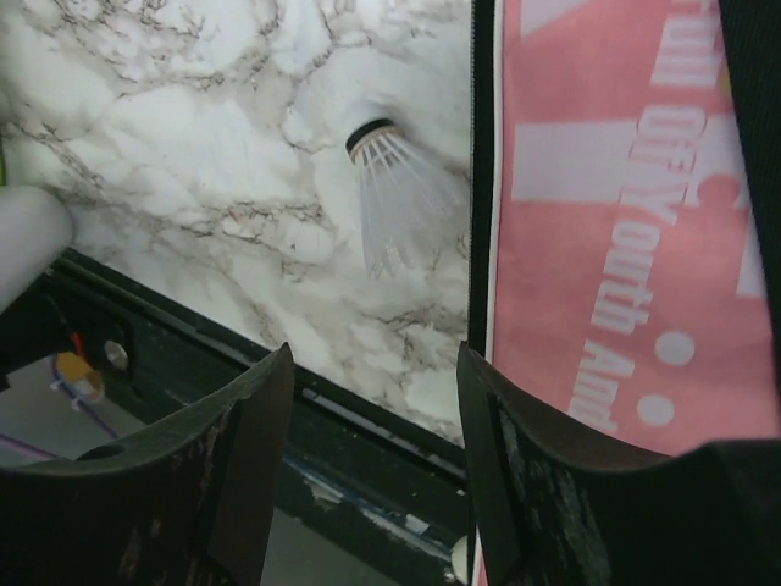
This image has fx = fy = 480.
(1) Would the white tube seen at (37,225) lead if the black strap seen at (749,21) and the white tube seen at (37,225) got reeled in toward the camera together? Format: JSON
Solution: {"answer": "no"}
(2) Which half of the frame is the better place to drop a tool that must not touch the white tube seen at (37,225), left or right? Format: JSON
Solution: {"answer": "right"}
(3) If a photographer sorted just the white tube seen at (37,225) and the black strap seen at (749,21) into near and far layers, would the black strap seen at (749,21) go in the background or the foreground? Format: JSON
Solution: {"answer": "the foreground"}
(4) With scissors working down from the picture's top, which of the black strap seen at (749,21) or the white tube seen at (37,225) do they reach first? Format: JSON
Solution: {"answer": "the black strap"}
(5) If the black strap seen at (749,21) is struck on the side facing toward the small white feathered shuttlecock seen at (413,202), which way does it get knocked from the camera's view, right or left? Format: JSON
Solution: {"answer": "right"}
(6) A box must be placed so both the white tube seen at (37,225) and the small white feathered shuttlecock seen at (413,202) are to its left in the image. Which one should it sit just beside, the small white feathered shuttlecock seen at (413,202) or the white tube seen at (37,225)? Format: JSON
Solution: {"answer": "the small white feathered shuttlecock"}
